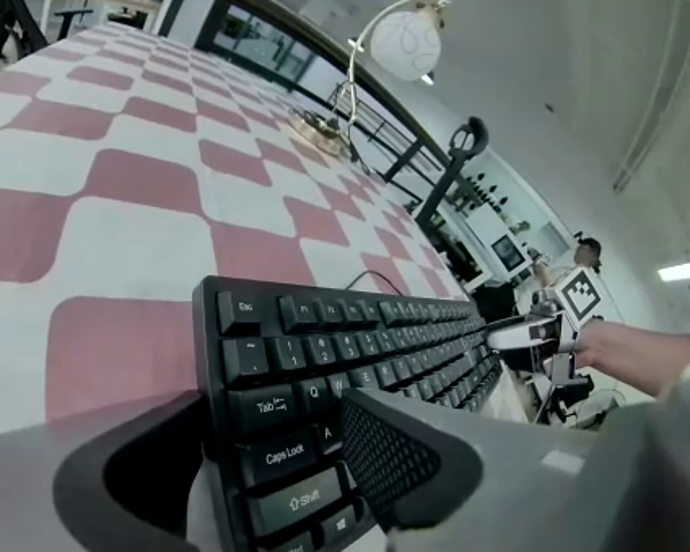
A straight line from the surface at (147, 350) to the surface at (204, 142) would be 8.9 in long.
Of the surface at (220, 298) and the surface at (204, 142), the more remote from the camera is the surface at (204, 142).
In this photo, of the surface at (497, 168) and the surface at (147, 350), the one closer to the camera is the surface at (147, 350).
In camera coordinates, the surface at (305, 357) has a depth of 4.6 in.
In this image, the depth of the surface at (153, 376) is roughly 3.2 in.
